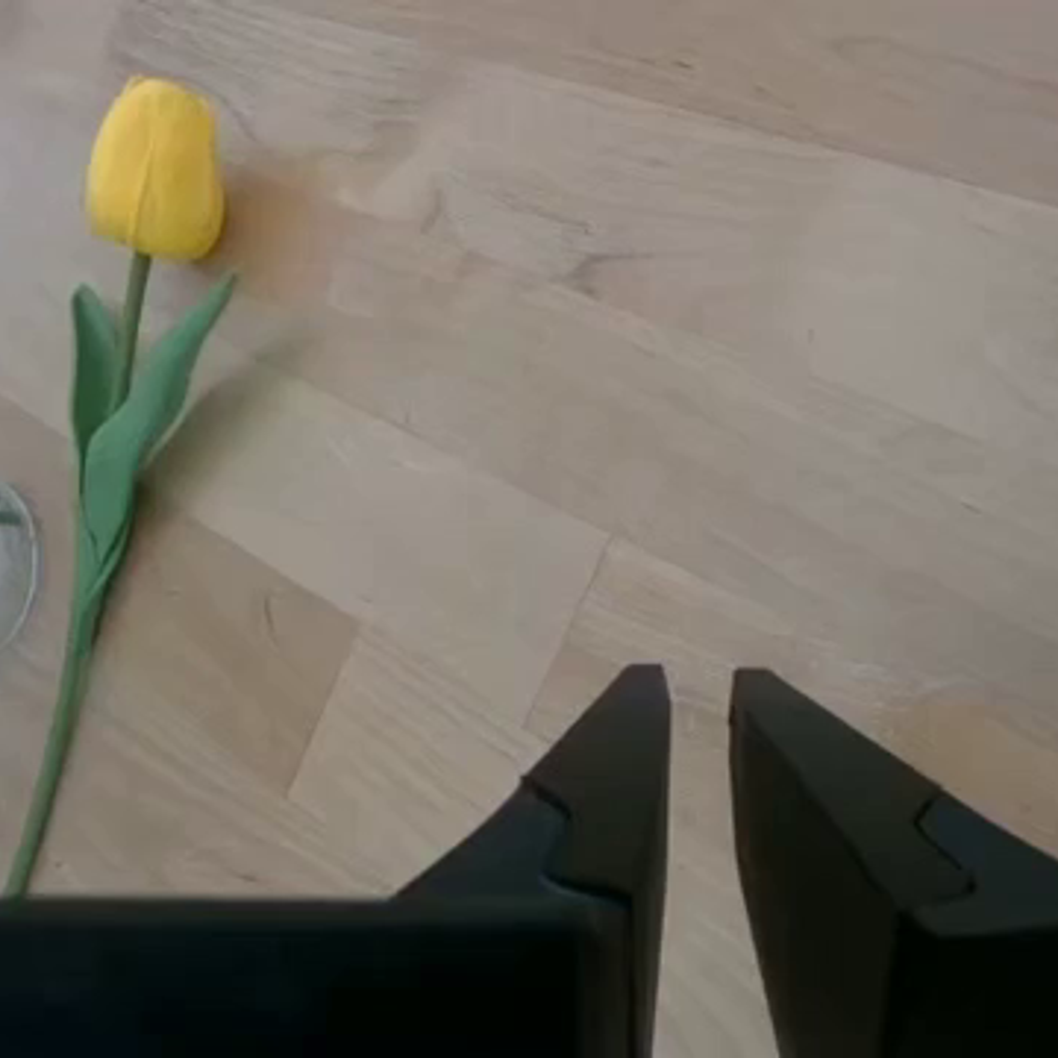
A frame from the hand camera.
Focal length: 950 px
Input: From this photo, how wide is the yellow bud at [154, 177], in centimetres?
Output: About 3.2cm.
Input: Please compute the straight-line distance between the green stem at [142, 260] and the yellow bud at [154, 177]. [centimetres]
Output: About 3.1cm.
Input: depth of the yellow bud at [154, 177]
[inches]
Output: About 9.7in.
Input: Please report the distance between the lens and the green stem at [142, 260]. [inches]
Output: About 10.6in.
